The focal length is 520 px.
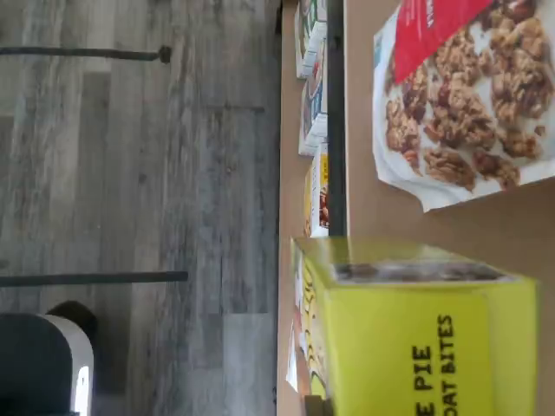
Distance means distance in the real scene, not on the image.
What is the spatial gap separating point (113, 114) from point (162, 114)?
0.099 m

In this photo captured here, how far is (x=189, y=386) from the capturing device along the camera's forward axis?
969 millimetres

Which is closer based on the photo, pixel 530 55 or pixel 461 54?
pixel 530 55

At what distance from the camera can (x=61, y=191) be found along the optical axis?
1.032m

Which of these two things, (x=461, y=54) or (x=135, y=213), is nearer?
(x=461, y=54)

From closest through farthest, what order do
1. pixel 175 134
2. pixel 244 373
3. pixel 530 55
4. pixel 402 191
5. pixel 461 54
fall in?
pixel 530 55 < pixel 461 54 < pixel 402 191 < pixel 244 373 < pixel 175 134

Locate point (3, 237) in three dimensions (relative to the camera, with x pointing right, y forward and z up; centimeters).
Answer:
(-53.9, 100.6, -3.7)

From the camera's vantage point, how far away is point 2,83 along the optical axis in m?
1.072

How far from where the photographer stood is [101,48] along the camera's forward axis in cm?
110.2

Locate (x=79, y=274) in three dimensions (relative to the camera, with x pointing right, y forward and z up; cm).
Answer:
(-39.1, 100.0, -10.8)

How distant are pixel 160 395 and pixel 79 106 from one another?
1.953 ft

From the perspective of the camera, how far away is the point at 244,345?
3.256 ft

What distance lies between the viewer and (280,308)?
37.12 inches

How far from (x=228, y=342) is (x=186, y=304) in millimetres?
109

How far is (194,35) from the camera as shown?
1122 millimetres

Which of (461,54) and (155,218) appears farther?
(155,218)

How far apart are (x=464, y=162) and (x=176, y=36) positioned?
39.10 inches

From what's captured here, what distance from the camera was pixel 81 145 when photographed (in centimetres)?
105.5

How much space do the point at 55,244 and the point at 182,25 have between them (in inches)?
20.72

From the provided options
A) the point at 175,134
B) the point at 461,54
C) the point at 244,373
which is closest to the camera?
the point at 461,54

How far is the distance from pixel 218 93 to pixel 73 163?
0.325m

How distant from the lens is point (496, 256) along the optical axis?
0.310 m

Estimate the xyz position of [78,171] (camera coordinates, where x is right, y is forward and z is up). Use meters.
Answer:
(-0.410, 1.043, 0.092)
